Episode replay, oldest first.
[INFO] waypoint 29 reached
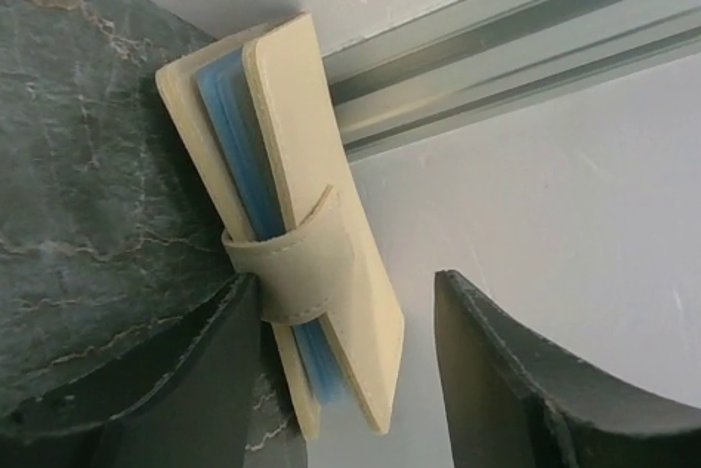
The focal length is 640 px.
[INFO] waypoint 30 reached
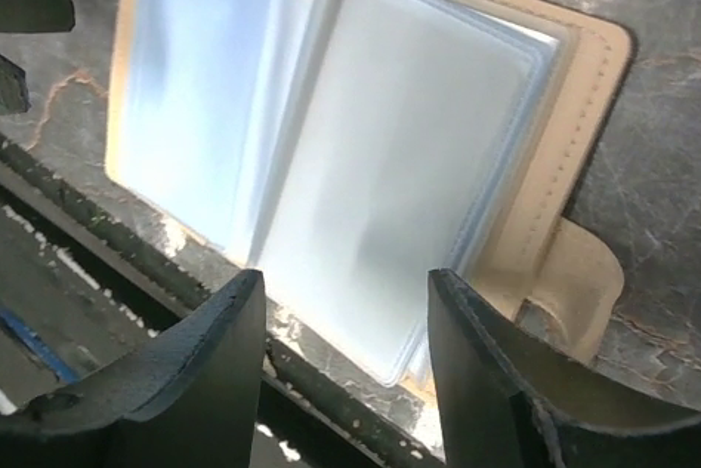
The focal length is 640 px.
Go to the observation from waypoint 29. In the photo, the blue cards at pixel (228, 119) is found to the left of the gripper.
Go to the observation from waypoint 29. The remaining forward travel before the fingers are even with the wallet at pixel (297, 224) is 0.8 centimeters.
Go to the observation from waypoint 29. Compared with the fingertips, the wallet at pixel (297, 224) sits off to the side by 1.1 centimeters left.
